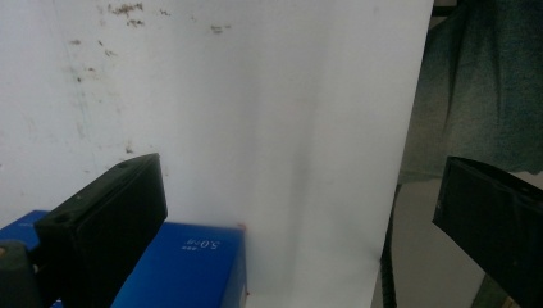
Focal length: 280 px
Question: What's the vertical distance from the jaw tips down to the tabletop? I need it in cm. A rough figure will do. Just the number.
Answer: 14

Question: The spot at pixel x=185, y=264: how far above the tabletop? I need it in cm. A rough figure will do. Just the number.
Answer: 6

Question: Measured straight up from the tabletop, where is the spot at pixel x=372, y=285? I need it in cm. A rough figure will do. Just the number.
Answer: 0

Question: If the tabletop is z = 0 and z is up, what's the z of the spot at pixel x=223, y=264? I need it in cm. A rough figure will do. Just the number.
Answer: 5

